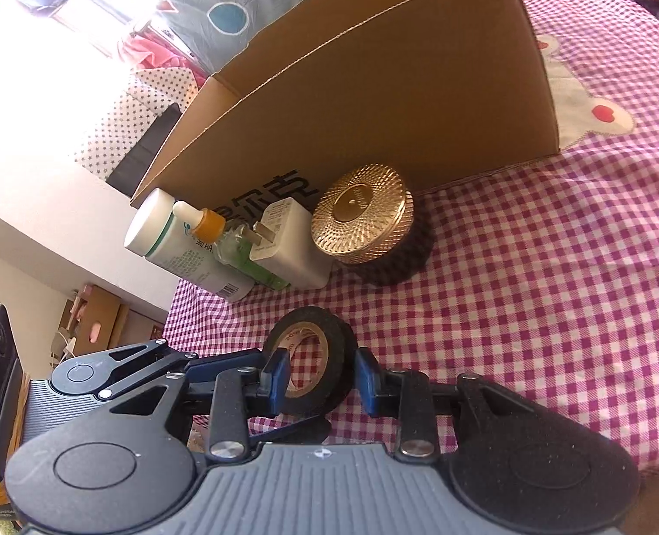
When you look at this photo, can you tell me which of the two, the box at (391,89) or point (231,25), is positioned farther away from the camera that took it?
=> Point (231,25) is further away.
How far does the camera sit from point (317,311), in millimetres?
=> I'd say 169mm.
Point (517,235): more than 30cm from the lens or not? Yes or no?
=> No.
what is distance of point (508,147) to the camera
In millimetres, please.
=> It's roughly 145mm from the lens.
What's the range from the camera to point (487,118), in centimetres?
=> About 13.3cm.
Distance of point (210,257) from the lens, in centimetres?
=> 22.4cm or so.
